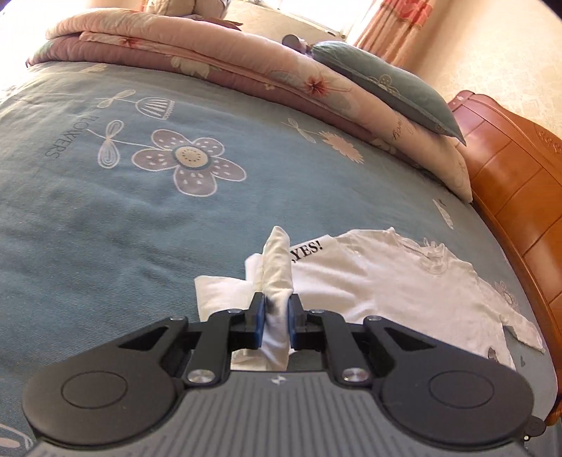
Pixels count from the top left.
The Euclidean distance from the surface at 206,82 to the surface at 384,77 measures 63.8 centimeters.
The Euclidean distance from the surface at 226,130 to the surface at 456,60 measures 218.5 centimeters.
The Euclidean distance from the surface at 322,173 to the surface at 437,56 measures 229.2 centimeters.
